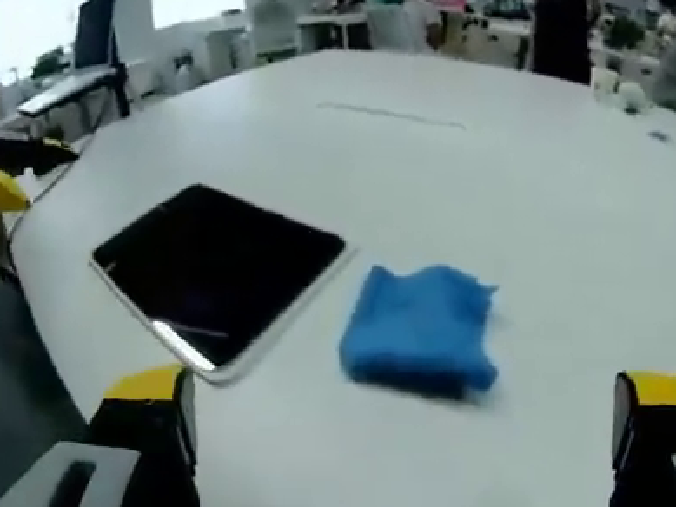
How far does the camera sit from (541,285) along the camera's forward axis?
0.838ft

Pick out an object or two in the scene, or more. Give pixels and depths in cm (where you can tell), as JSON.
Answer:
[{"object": "white tabletop", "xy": [541, 204], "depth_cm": 34.4}, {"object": "mirror", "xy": [216, 268]}]

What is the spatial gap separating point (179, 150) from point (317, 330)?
41.9cm

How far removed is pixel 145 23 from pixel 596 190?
5349 millimetres

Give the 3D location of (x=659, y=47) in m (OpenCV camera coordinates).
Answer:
(2.765, -1.739, 1.877)

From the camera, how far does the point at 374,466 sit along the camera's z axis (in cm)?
17.0

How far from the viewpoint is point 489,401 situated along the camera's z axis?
191 millimetres

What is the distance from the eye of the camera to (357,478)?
165 millimetres

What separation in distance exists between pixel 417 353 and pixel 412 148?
13.25 inches

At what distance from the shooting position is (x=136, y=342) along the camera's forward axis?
24.1 cm

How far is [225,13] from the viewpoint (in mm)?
4073

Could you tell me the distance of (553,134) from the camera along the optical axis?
0.50m

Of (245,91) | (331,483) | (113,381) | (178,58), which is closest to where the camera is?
(331,483)

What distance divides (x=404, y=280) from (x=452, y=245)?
0.232 ft

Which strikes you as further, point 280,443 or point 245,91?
point 245,91

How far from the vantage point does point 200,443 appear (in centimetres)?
18.3

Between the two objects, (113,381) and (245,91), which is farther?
(245,91)

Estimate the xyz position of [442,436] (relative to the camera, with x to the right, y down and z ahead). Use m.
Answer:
(0.053, 0.102, 0.178)
